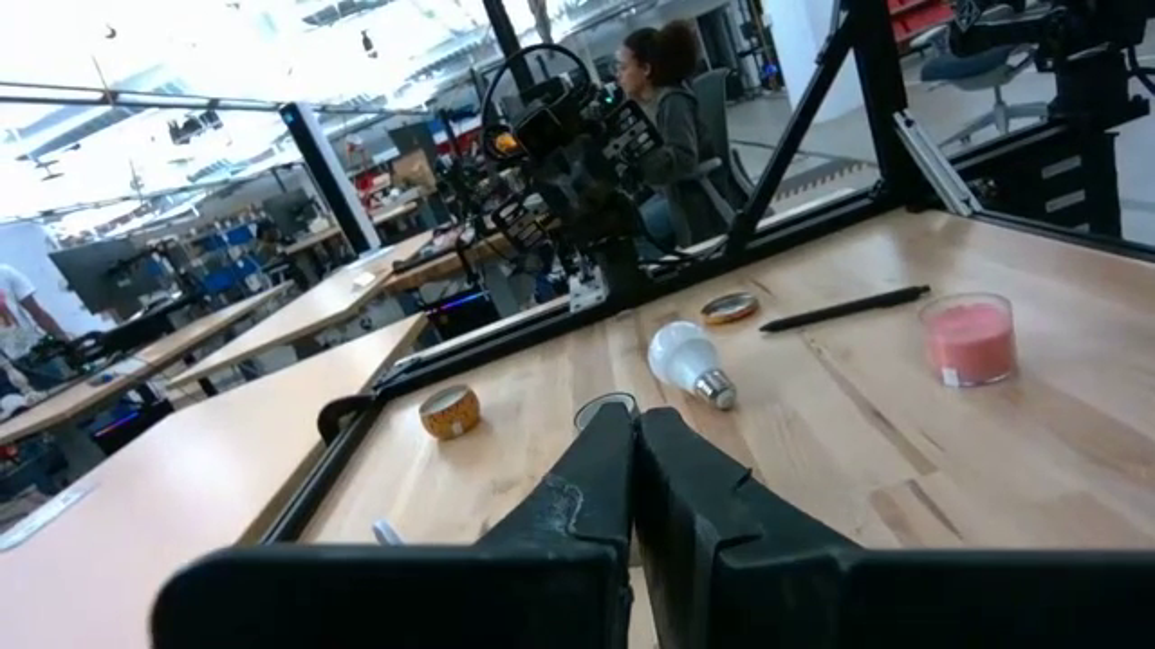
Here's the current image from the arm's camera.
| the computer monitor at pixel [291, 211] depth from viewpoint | 457.2 cm. |
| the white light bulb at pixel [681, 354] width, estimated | 4.7 cm. |
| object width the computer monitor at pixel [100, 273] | 49.3 cm. |
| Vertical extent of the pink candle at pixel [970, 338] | 3.6 cm. |
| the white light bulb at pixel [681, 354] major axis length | 6.9 cm. |
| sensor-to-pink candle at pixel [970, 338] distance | 36.2 cm. |
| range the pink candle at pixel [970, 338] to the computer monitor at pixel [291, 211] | 499.7 cm. |
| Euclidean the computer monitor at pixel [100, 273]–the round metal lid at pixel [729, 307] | 448.0 cm. |
